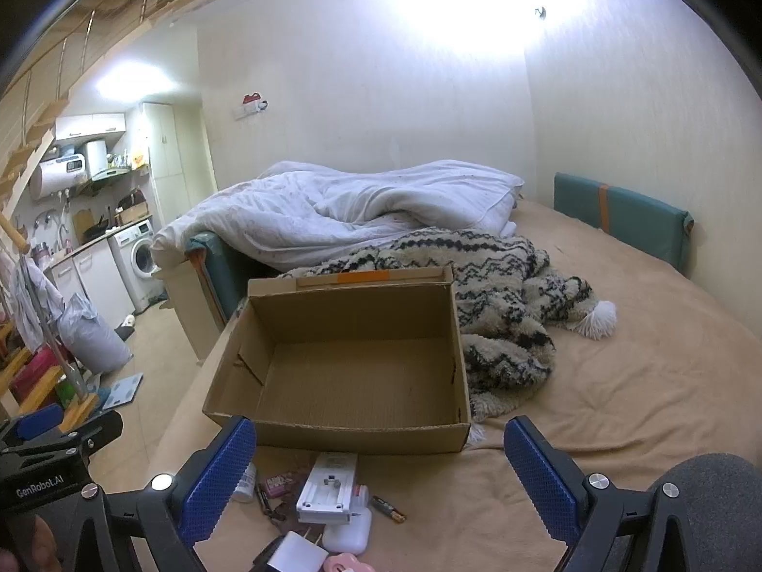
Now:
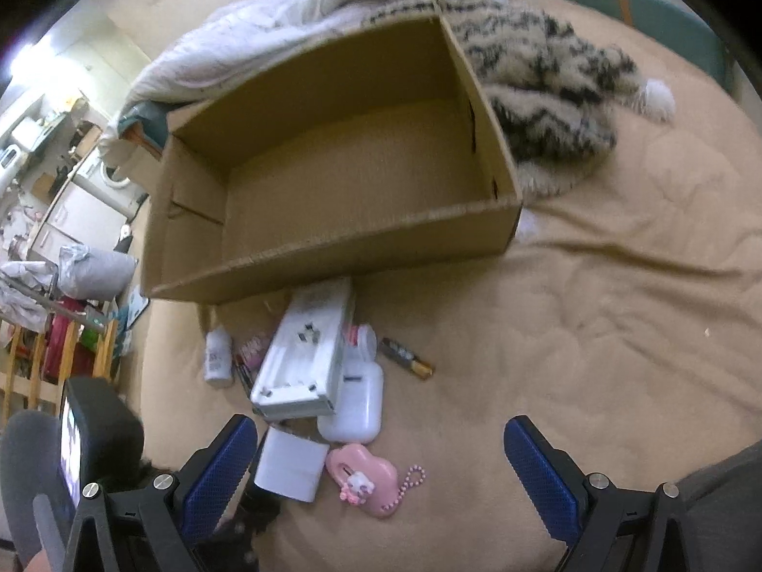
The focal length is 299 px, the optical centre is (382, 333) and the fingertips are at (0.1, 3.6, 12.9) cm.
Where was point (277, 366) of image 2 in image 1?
[313, 493]
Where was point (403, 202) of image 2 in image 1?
[399, 414]
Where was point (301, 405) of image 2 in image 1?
[329, 515]
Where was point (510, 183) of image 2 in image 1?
[466, 416]
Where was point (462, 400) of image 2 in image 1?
[422, 536]
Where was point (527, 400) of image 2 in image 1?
[466, 537]
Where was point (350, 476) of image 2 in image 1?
[342, 571]
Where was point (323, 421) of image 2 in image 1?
[328, 536]
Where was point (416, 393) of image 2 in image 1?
[392, 530]
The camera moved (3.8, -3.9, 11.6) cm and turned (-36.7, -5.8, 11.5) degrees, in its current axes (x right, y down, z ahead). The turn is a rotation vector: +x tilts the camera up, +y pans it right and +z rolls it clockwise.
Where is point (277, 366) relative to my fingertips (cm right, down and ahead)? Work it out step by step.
Match in image 1: (313, 493)
Lens distortion: noticeable, but triangulation still works here
Without the rotation = (313, 493) rotated by (36.7, 5.8, -11.5) degrees = (362, 295)
Shift in x = 362 − 277 = 85 px
Pixels from centre = 362 − 382 = -20 px
Depth = (focal length × move right − pixels from centre × move ahead) ÷ shift = (299 × 3.8 − (-20) × 11.6) ÷ 85 = (1136.2 − (-232)) ÷ 85 = 1368.2 ÷ 85 = 16.1 cm
Right of the camera ≈ -5.9 cm
Down from the camera ≈ 1.9 cm
From the fingertips = (right, down, depth) − fingertips = (-5.9, 1.9, 16.1) − (0.1, 3.6, 12.9) = (-6.0, -1.7, 3.2) cm
Would the fingertips close on that exact spot? no
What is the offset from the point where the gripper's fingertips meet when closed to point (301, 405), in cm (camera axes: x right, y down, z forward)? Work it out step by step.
Match in image 1: (329, 515)
Lens distortion: too large to triangulate
Depth ≈ 14.6 cm
Right of the camera ≈ -4.1 cm
Down from the camera ≈ 3.7 cm
From the fingertips = (right, down, depth) − fingertips = (-4.1, 3.7, 14.6) − (0.1, 3.6, 12.9) = (-4.2, 0.1, 1.7) cm
Would the fingertips close on that exact spot? no
